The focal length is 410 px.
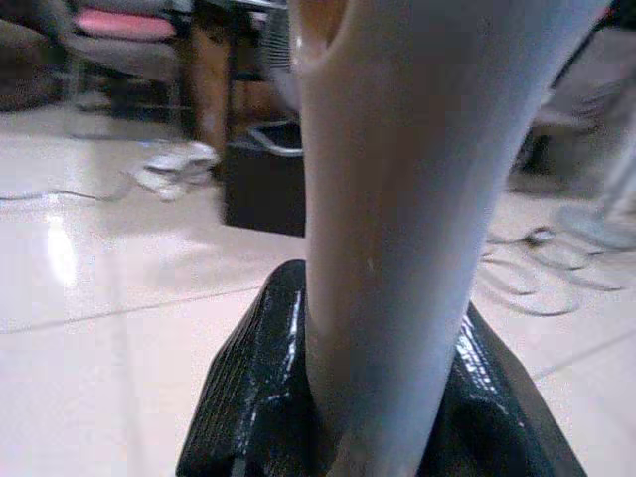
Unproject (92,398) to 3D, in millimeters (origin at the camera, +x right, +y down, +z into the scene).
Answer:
(-446, 312, 789)

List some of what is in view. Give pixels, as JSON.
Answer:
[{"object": "pale broom handle", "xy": [416, 199]}]

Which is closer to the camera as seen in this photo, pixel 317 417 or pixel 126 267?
pixel 317 417

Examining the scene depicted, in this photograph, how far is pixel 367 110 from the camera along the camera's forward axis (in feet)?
0.179

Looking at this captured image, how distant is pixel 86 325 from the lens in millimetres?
912

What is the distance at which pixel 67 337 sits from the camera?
87.8cm

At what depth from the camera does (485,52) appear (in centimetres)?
4.9

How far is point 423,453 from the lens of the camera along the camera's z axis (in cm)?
6.0

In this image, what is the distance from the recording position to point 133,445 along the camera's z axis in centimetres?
73.8

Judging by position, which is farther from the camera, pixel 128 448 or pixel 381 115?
pixel 128 448

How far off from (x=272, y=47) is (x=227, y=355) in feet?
3.662

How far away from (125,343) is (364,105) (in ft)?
3.209

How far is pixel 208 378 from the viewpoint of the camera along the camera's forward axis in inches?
2.46

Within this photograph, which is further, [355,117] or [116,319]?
[116,319]

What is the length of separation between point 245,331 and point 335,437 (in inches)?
0.82

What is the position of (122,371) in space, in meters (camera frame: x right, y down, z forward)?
(-0.414, 0.275, 0.843)

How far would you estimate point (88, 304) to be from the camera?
957 mm

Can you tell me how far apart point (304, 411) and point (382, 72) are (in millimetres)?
47
